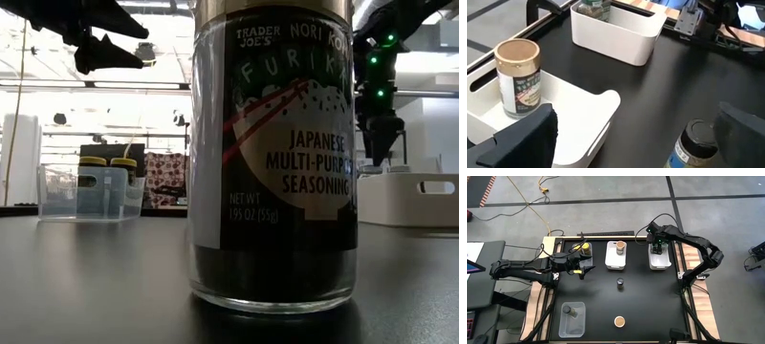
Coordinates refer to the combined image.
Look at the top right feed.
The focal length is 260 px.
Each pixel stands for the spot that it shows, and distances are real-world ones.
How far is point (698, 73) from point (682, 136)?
30.2cm

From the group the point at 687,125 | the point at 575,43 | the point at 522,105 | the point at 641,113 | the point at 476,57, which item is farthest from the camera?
the point at 476,57

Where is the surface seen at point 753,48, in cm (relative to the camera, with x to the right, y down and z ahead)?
(35.4, -9.1, 66.0)

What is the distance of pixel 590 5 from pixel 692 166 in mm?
373

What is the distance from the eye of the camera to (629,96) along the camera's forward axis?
0.490m

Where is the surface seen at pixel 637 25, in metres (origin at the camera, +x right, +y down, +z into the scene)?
(0.052, -0.141, 0.618)

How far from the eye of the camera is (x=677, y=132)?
44.4 cm

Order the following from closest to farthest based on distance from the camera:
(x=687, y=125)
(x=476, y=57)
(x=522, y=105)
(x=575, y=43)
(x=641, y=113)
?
(x=687, y=125)
(x=522, y=105)
(x=641, y=113)
(x=575, y=43)
(x=476, y=57)

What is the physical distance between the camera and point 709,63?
24.54 inches

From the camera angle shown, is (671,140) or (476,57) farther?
(476,57)

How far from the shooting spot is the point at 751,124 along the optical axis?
0.275ft

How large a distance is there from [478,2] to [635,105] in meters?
2.480

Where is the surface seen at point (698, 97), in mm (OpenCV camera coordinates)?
(166, 26, 520)

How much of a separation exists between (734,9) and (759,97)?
8.56 inches

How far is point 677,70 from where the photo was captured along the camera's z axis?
1.898ft

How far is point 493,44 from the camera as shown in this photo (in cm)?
192.1

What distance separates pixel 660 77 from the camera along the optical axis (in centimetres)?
55.0

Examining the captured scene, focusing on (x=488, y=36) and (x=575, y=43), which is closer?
(x=575, y=43)

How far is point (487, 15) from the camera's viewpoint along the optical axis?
224.6 cm

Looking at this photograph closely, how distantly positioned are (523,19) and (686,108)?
7.005 feet

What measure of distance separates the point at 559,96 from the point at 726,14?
45.3 centimetres

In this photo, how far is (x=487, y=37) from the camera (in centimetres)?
198.3

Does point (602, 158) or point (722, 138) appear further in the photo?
point (602, 158)
